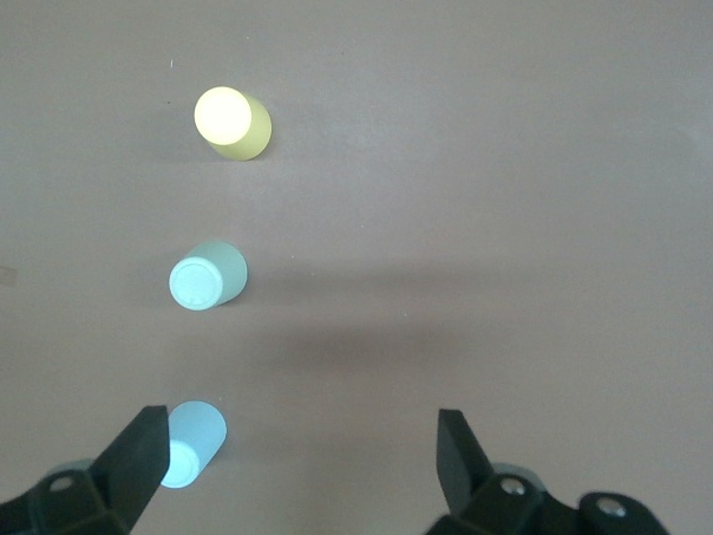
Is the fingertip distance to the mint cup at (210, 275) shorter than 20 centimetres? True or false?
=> false
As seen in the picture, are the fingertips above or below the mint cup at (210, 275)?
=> below
